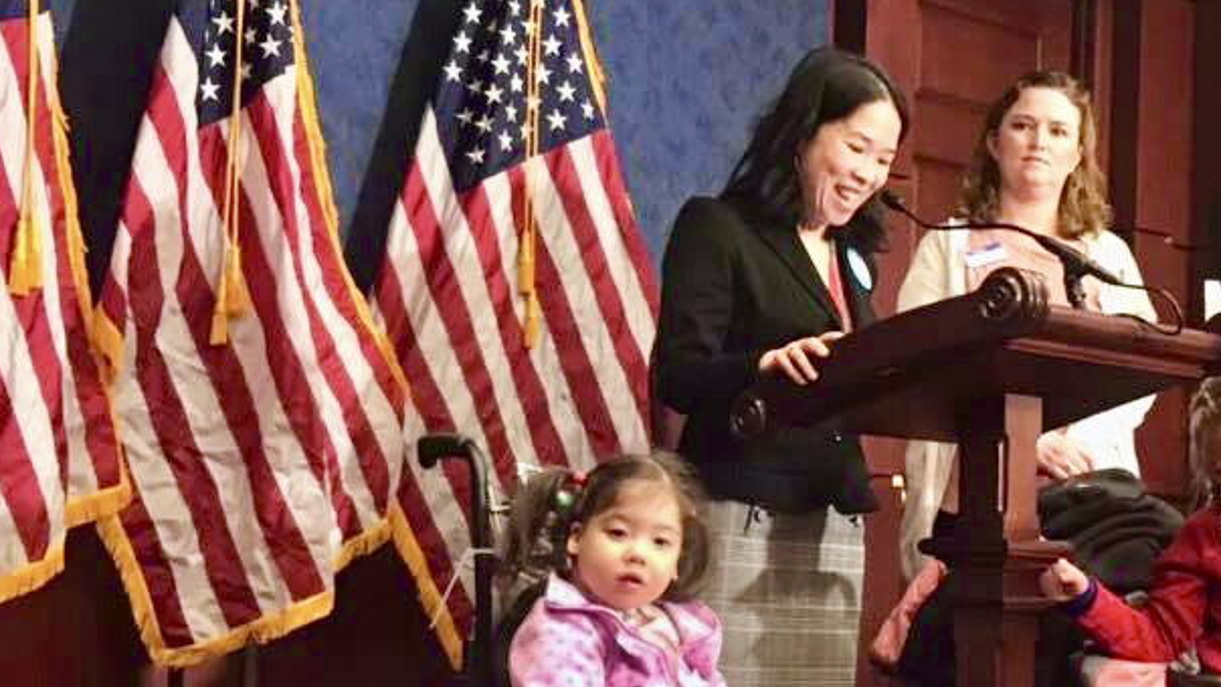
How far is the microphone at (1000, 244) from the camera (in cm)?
232.6
